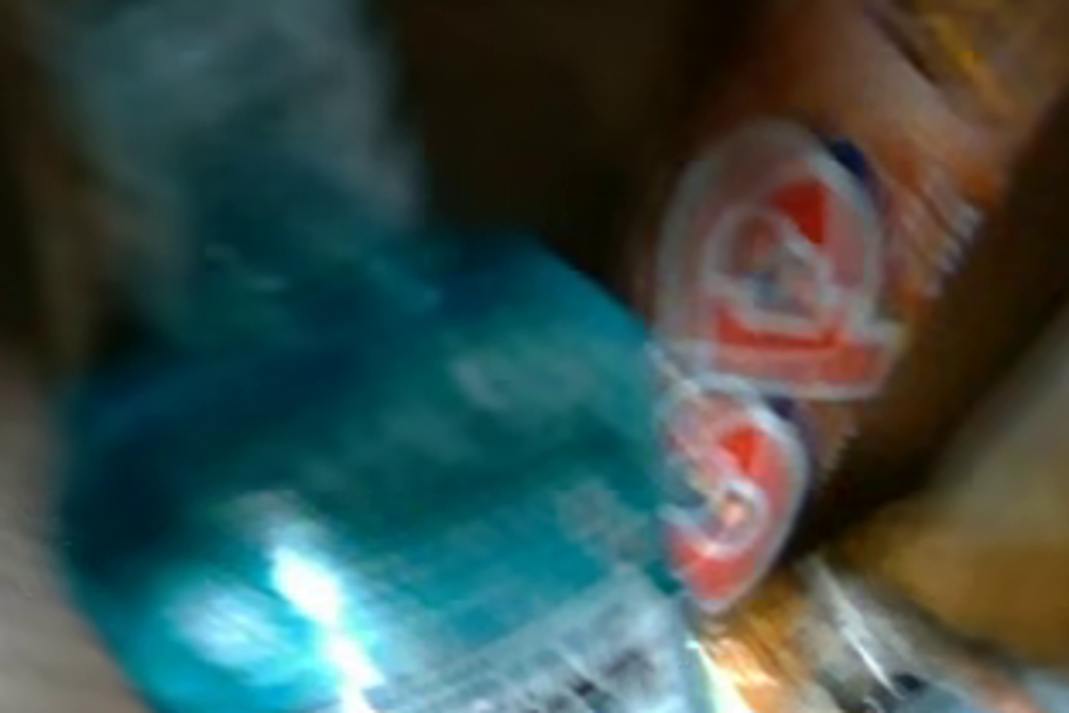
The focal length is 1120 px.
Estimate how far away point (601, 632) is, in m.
0.126
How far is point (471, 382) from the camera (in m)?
0.113
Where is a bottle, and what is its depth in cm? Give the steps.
Pixel: (368, 574)
Opposite edges: (80, 602), (654, 456)
Size in pixels = sqrt((654 - 80)^2 + (602 - 456)^2) = 592 px
Physical size: about 6.3 cm
Depth = focal length * physical size / size in pixels = 1120 * 6.3 / 592 = 11.9 cm
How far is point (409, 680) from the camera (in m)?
0.119
